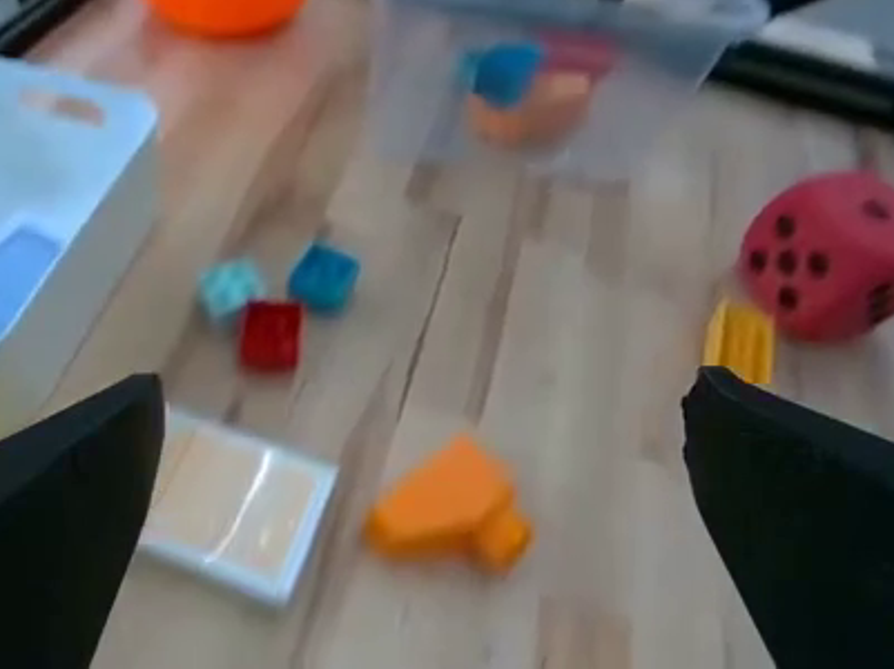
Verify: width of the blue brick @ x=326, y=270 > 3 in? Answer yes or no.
No.
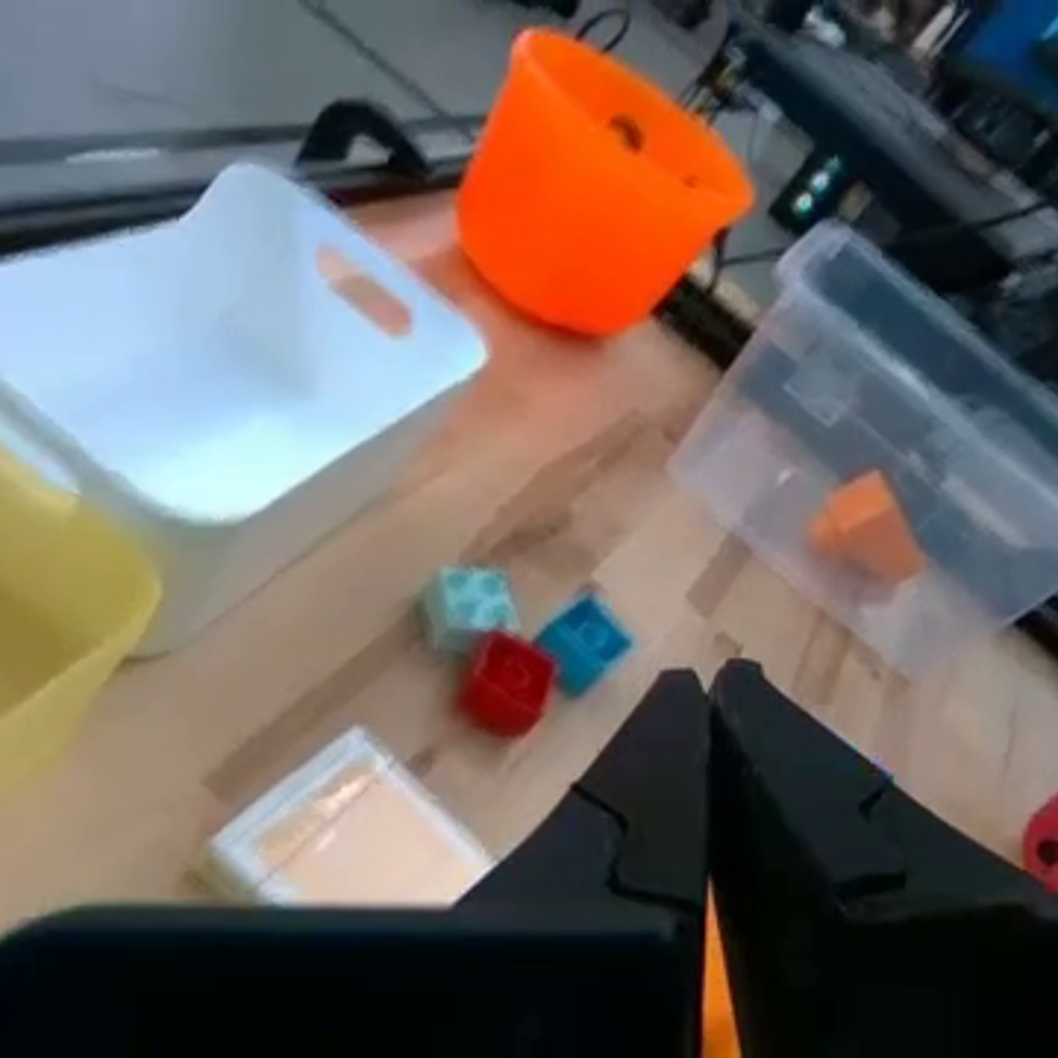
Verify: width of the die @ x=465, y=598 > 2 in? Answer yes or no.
No.
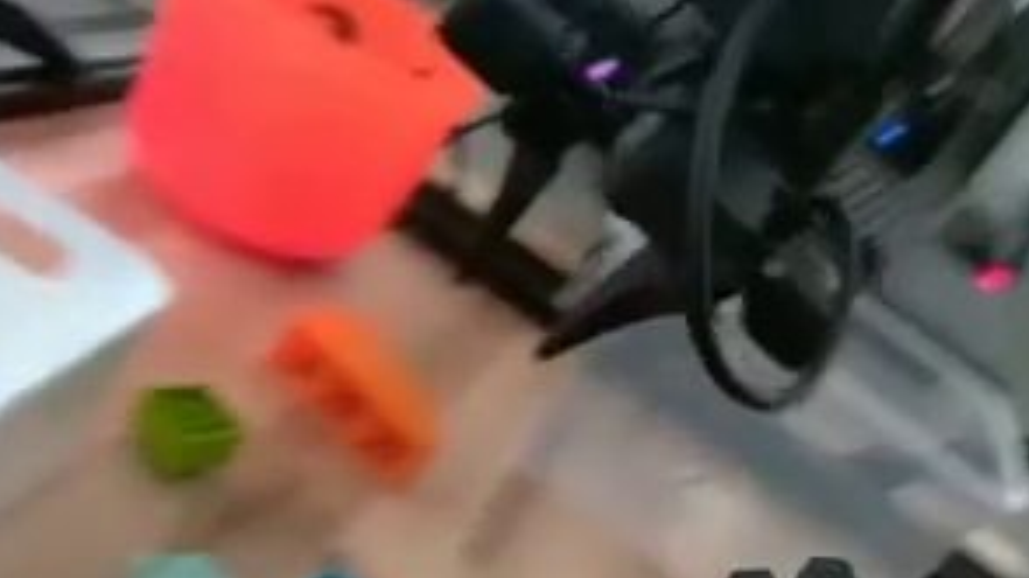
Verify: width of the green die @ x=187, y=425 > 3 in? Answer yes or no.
No.
